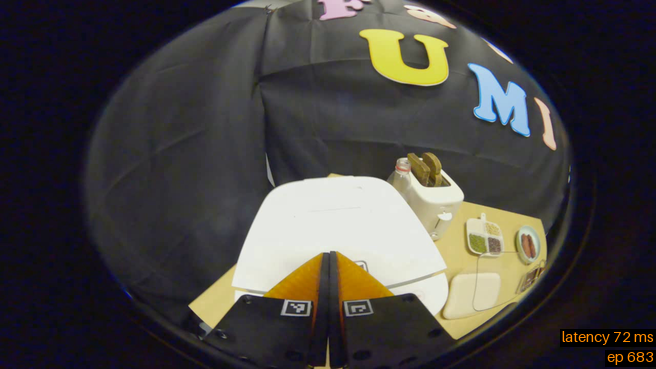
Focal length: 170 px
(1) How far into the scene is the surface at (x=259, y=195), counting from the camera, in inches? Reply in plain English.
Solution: Maybe 32.5 inches.
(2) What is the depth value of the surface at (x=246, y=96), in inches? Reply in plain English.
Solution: Maybe 23.1 inches.
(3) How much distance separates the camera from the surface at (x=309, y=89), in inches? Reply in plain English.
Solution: Approximately 22.8 inches.
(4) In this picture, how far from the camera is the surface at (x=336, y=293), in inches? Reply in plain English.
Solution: Close to 3.2 inches.
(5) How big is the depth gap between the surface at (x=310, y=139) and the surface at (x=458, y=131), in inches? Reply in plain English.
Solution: By about 10.7 inches.
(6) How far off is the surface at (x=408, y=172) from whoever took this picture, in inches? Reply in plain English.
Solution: 13.3 inches or so.
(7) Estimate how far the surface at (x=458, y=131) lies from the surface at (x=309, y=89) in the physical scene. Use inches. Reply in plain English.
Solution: About 25.0 inches apart.
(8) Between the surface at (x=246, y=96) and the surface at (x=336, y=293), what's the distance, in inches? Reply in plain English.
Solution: Around 33.4 inches.
